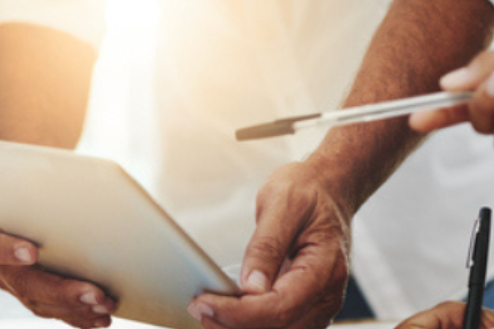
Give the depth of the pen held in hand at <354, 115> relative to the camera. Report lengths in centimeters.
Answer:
94.3
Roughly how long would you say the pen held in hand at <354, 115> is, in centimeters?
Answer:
14.1
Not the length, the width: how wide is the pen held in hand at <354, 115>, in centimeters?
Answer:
0.9
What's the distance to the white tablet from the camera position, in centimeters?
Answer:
103.1
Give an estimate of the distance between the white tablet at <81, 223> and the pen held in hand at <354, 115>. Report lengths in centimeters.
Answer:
19.3
